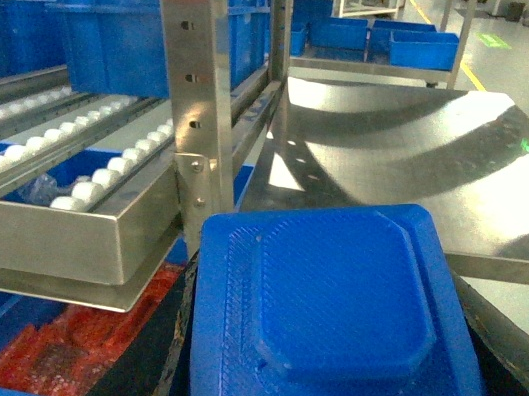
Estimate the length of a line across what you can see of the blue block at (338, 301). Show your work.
True span ≈ 4.4 cm
Opposite edges: (194, 301), (459, 301)
Apparent span = 459 - 194 = 265 px
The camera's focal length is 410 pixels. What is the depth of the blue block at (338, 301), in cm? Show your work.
Depth = focal length · true span / apparent span = 410 · 4.4 / 265 = 6.8 cm
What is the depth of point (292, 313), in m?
0.064
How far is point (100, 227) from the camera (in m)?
0.328
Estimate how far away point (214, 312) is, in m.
0.066
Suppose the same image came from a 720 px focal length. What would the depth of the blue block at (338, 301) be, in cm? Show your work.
Depth = focal length · true span / apparent span = 720 · 4.4 / 265 = 12.0 cm
